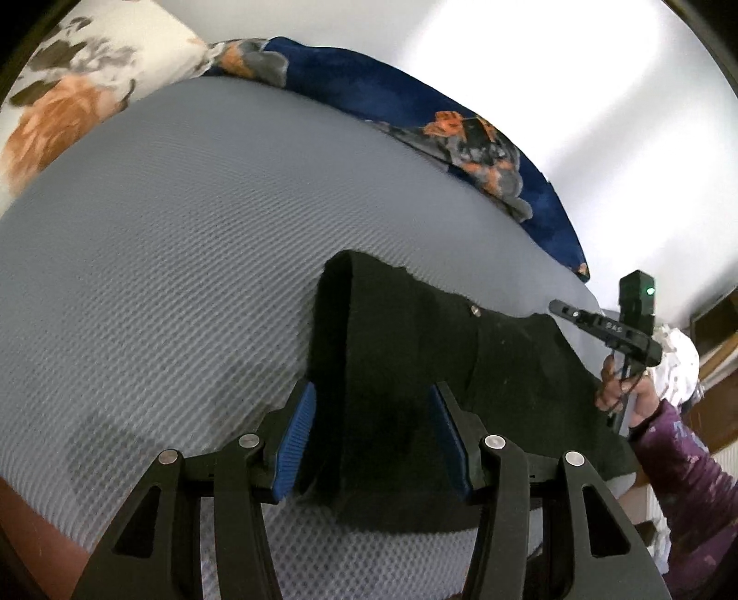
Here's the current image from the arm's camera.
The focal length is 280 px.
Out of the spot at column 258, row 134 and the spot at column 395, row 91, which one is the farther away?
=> The spot at column 395, row 91
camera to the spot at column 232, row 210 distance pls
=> 19.8 centimetres
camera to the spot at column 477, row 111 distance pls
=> 44.7 centimetres
